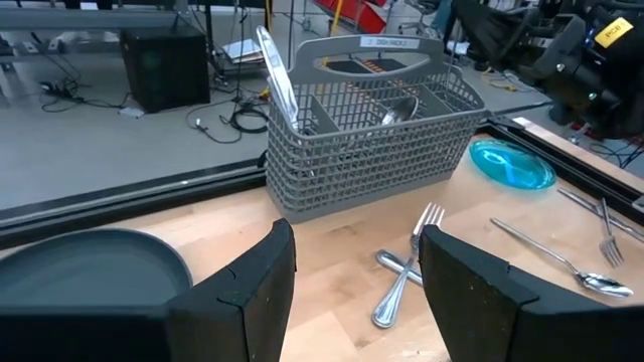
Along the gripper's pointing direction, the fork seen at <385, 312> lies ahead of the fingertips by 170 mm.
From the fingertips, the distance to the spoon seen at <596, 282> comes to 436 mm.
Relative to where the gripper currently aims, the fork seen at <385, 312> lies 51 mm right and 179 mm down.
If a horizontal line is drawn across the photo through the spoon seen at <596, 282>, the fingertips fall above it.
